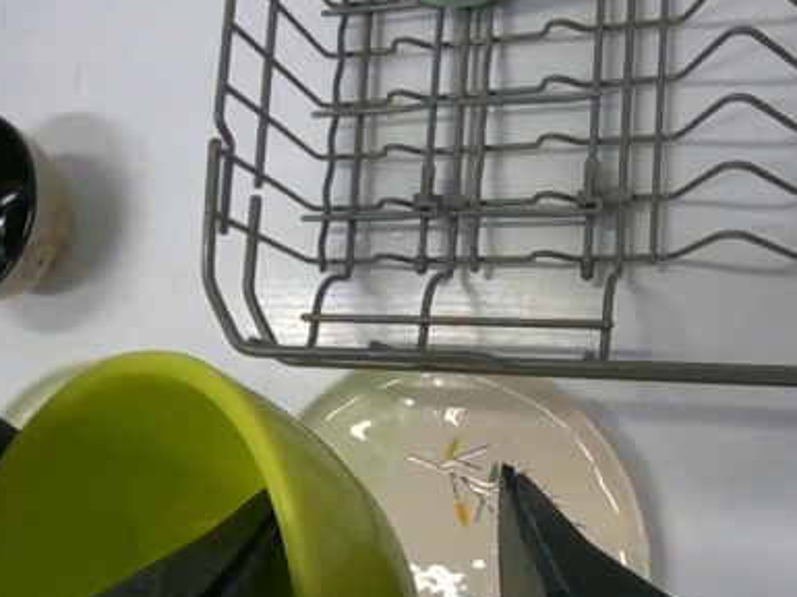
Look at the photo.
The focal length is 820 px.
Operator: Should the jaws be shifted right to match up with the bowl located at (x=152, y=446)?
Robot: no
Operator: Right or left: which way to slide the gripper toward the dish rack located at (x=754, y=144)?
Robot: right
